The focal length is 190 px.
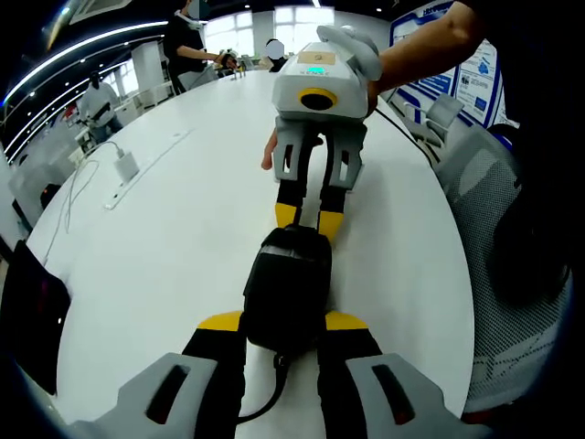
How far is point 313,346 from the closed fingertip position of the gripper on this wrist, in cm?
5.7

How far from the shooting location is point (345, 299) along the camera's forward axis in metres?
0.173

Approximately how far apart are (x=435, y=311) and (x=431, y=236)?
4.26 inches

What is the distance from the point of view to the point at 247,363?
130 millimetres

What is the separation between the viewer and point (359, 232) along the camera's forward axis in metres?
0.222

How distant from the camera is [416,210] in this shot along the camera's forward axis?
245 millimetres

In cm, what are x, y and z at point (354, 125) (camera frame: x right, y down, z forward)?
(6.2, -9.1, 15.6)

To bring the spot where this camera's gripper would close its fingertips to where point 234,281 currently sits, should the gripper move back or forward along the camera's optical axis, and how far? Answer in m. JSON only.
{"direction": "forward", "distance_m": 0.068}

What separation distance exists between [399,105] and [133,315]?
166.17 inches

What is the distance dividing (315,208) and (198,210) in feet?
0.517

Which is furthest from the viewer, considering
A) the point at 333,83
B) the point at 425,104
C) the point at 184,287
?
the point at 425,104

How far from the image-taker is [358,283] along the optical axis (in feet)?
0.600

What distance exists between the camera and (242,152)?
338mm

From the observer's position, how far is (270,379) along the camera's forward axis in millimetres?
121

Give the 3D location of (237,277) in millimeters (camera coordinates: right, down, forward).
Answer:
(-52, 55, 187)

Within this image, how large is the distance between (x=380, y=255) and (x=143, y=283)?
0.281 m

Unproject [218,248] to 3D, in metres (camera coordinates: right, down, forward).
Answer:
(-0.078, 0.029, 0.208)

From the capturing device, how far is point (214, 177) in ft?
0.945

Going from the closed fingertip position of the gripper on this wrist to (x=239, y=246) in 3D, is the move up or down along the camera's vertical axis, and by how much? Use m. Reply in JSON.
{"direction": "up", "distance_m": 0.032}

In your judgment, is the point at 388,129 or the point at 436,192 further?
the point at 388,129

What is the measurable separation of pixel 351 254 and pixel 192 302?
6.96 inches

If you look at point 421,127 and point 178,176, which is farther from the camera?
point 421,127

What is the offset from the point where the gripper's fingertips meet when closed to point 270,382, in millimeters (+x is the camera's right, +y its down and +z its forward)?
(-18, 74, 4)

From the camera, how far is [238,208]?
0.807 ft

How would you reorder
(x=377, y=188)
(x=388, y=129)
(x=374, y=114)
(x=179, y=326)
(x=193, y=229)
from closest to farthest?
(x=179, y=326) < (x=193, y=229) < (x=377, y=188) < (x=388, y=129) < (x=374, y=114)

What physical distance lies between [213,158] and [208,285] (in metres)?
0.244
